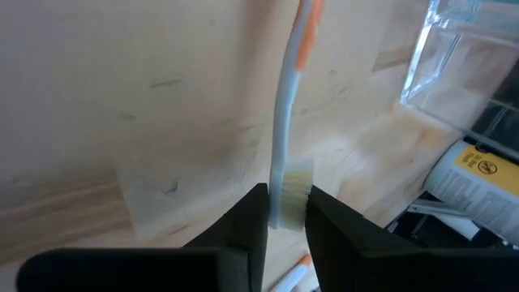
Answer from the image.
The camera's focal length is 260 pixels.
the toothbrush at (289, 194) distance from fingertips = 15 millimetres
